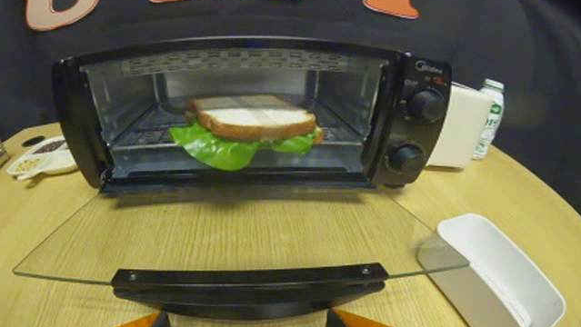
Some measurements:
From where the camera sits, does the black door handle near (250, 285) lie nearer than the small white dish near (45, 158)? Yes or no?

yes

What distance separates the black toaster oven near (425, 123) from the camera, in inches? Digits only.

11.2

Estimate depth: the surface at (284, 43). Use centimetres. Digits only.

23.6

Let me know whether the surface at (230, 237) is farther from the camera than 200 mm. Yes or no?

yes

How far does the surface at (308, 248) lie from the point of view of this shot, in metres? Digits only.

0.251

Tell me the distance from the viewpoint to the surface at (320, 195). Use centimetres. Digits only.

33.5

